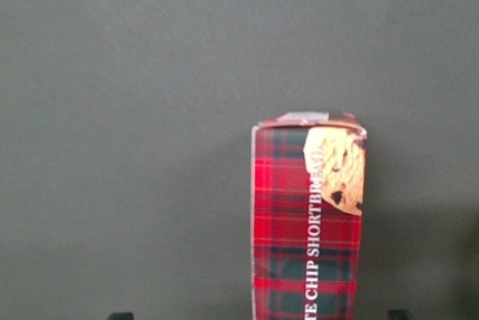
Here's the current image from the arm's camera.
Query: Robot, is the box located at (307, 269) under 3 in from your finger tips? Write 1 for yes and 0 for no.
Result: 1
